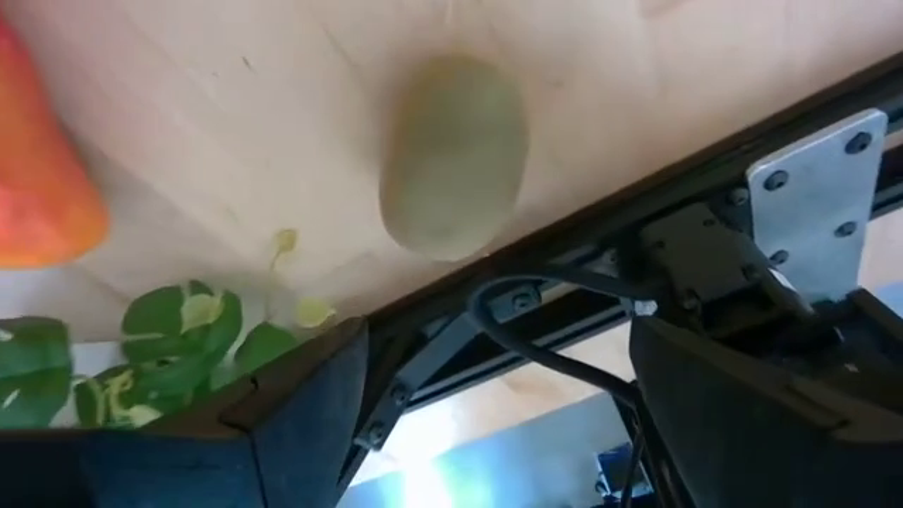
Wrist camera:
Prompt: Spatially speaking, is the long red-orange fruit at (54, 223) on the right-hand side of the gripper?
Response: No.

Prompt: In the camera image, which side of the pale round fruit at (453, 171) is the gripper on: left or right?
Response: Right.

Prompt: So the gripper's too far from the pale round fruit at (453, 171) — which way should it move in the image, up or down?
Response: Up.

